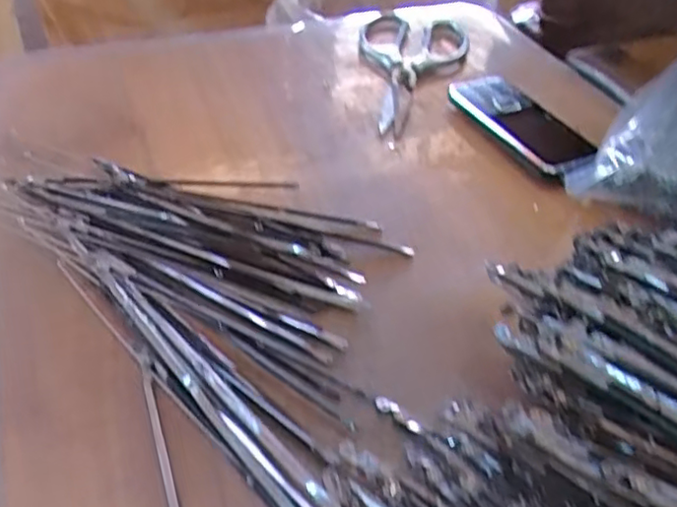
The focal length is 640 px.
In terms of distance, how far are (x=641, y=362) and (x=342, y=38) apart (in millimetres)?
442

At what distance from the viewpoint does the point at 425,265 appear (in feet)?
1.23

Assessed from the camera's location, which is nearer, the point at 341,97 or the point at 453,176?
the point at 453,176

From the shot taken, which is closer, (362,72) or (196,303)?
(196,303)

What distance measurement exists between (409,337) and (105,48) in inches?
15.15

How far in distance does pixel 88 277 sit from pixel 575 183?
0.29 metres

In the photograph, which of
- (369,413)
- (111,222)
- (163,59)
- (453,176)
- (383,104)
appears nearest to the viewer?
(369,413)

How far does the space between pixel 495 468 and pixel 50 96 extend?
0.43 m

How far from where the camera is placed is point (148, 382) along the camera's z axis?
11.68 inches

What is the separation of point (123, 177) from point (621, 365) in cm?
29.7

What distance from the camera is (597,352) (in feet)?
0.78

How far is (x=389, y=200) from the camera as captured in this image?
1.353ft

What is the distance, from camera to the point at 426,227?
1.298 ft

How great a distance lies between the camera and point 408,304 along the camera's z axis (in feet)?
1.15

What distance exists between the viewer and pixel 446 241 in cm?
38.9

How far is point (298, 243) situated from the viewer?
1.206 feet

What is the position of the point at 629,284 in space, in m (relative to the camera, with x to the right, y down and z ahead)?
(0.123, 0.013, 0.270)

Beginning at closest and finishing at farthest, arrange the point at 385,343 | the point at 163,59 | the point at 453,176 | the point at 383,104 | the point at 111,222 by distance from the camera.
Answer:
1. the point at 385,343
2. the point at 111,222
3. the point at 453,176
4. the point at 383,104
5. the point at 163,59

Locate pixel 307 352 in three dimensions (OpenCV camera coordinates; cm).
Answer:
(-1.5, 4.9, 31.6)

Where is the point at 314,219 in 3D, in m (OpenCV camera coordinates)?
(-0.014, -0.021, 0.381)

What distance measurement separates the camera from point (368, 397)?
29.6 centimetres

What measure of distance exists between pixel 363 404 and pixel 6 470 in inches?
6.05
